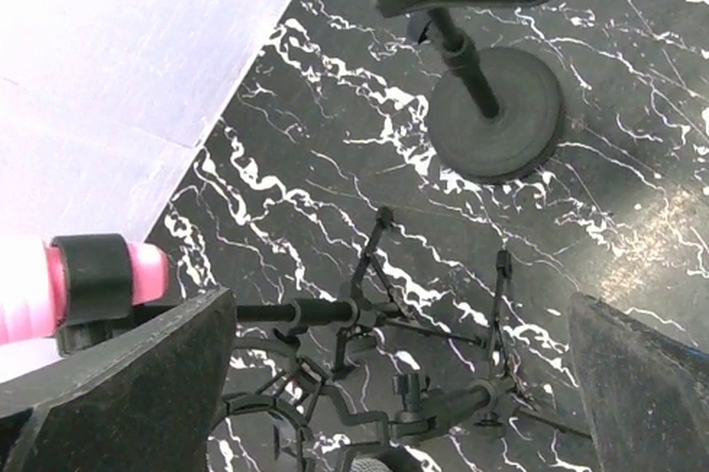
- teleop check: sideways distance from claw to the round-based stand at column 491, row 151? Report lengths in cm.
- The lateral shift required before the jaws line up with the round-based stand at column 491, row 151 is 7.0 cm right.
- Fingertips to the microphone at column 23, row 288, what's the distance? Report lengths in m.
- The gap between the jaw tips and the microphone at column 23, row 288 is about 0.112 m.
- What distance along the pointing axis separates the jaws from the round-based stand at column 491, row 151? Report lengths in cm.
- The forward offset of the round-based stand at column 491, row 151 from the gripper's fingertips along the gripper's axis is 27.2 cm.
